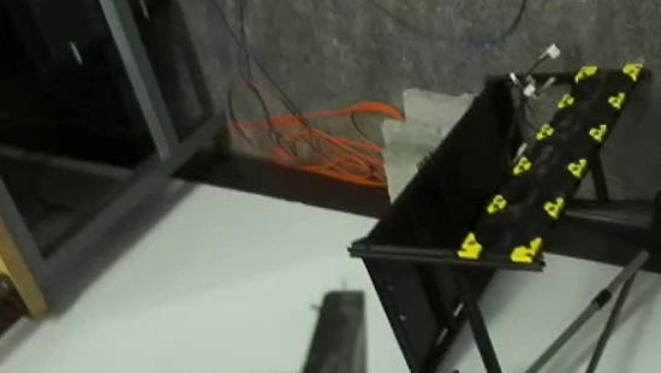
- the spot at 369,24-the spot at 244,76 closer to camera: the spot at 369,24
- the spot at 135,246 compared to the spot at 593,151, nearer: the spot at 593,151
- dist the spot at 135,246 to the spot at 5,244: 0.40 m
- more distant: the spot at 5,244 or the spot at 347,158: the spot at 347,158
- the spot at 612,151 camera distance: 2.00 m
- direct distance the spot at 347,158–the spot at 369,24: 0.44 m
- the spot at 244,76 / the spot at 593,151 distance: 1.19 m
